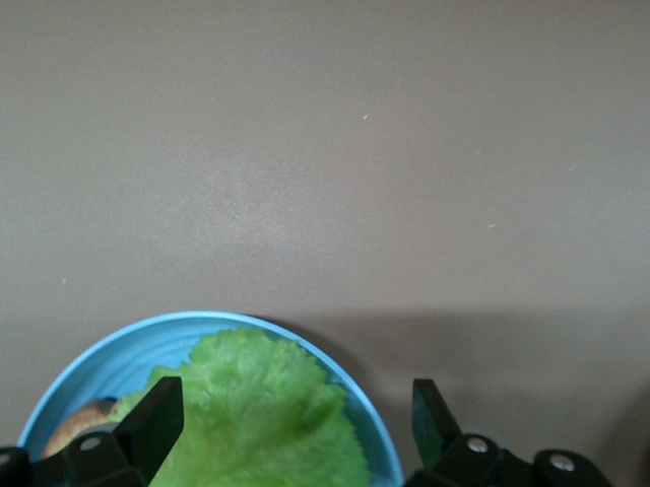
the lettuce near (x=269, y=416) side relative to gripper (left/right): left
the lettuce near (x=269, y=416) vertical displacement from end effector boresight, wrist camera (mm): 23 down
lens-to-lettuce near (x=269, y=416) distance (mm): 184
